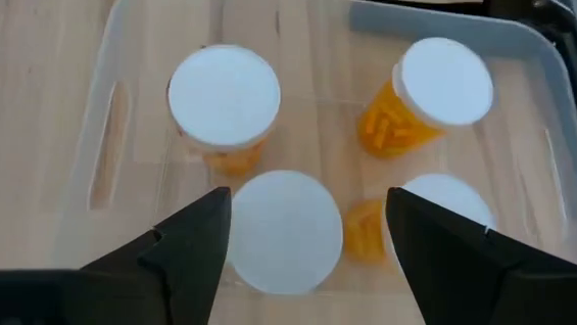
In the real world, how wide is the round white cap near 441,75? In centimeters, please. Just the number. 4.5
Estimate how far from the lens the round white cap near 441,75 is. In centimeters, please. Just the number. 15.3
